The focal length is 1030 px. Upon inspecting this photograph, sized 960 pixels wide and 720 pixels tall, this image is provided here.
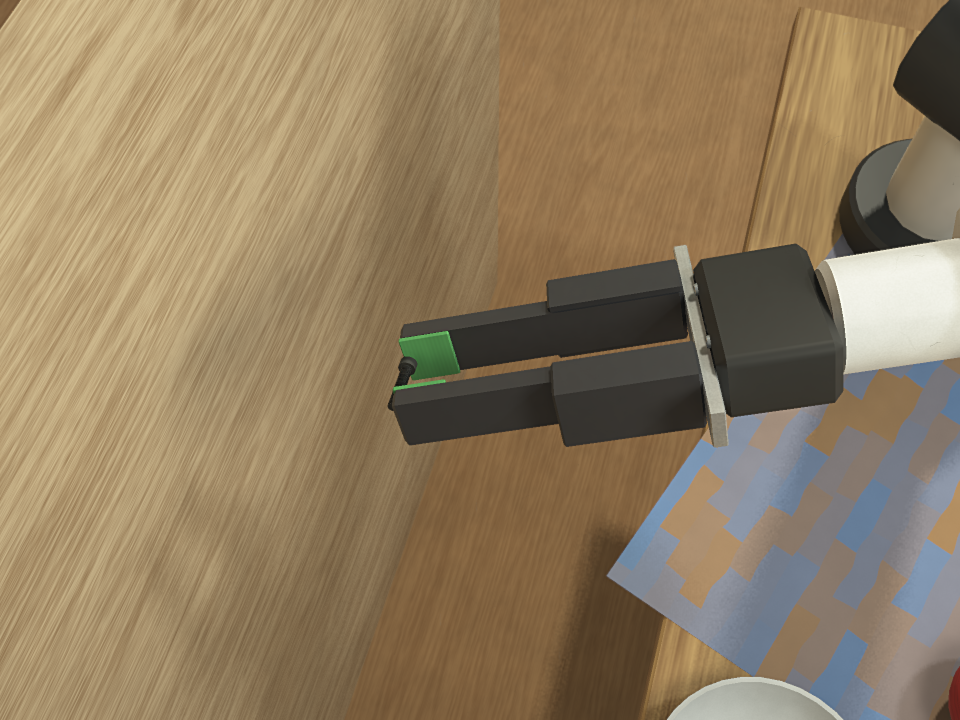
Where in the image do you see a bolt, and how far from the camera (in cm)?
[406,370], 44.8 cm

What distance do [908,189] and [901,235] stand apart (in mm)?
38

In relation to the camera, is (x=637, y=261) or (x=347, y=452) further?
(x=637, y=261)

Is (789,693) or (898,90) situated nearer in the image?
(789,693)

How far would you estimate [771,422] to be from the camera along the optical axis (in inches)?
30.17

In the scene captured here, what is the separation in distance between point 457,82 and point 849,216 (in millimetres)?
394

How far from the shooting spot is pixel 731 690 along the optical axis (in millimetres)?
642

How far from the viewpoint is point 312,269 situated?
2.379 ft

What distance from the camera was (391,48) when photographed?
0.771m

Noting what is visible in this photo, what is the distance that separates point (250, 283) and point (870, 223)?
0.486 metres

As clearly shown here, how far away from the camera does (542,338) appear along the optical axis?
1.470 ft

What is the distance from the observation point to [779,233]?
2.778 ft

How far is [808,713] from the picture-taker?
25.17 inches

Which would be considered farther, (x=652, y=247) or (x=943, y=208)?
(x=652, y=247)

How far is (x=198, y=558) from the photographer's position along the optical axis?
65.4cm

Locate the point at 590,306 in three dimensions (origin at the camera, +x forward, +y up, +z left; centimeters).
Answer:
(43.7, 2.3, -4.7)

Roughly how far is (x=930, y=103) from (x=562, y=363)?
440mm

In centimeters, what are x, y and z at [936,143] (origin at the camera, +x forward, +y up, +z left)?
(73.4, 15.4, -32.6)
